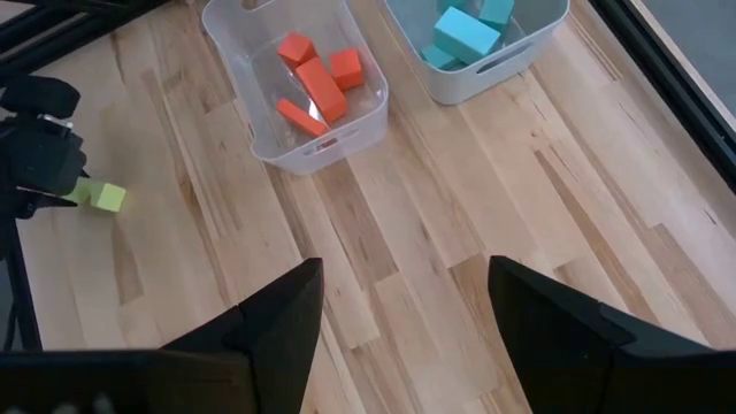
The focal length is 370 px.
Q1. Quick one: the red-orange rectangular block at pixel x=328, y=97 narrower than 4 cm? Write 1 for yes and 0 for no.
A1. 1

Q2. Against the red-orange rectangular block at pixel x=328, y=97, is the cyan block at pixel x=466, y=38 positioned right or left in this shot?
A2. right

